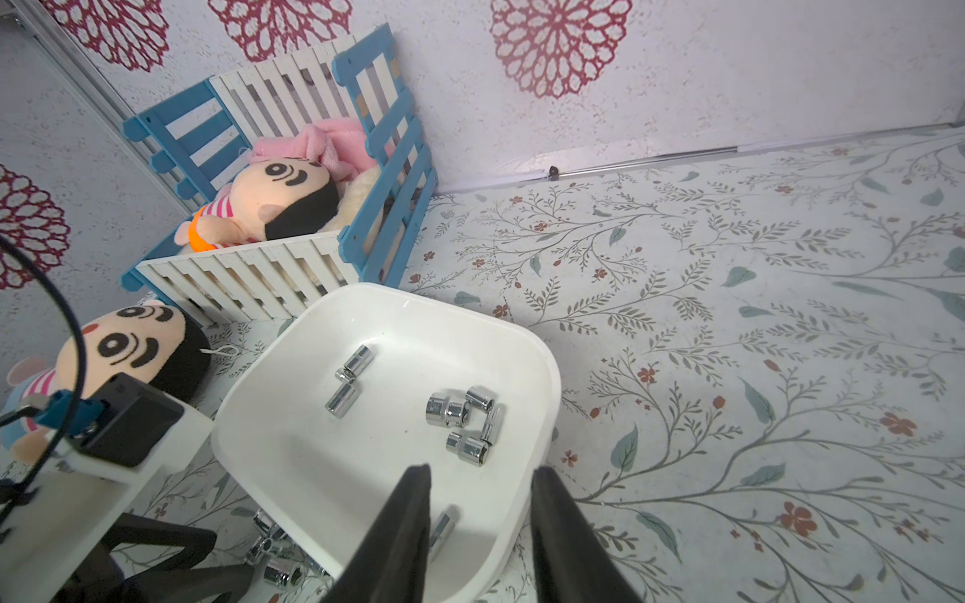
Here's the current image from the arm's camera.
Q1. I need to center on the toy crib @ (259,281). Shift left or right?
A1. That's left.

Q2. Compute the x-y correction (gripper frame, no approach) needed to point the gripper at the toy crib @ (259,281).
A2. Move the gripper 253 mm to the left and 71 mm down.

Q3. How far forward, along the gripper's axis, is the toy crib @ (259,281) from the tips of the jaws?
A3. 288 mm.

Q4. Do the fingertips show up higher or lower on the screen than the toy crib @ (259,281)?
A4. The fingertips are lower in the camera image.

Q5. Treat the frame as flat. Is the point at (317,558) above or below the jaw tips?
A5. In the frame, the point at (317,558) is below the jaw tips.

